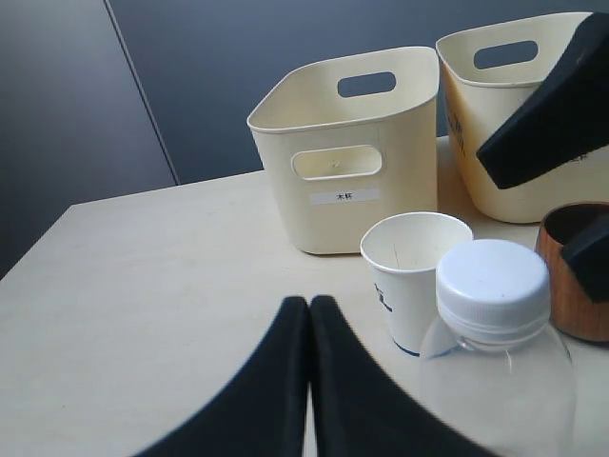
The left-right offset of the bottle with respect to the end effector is 68 mm to the right.
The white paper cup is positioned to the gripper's right.
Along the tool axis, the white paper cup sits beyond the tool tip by 176 mm.
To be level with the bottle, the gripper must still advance 48 mm.
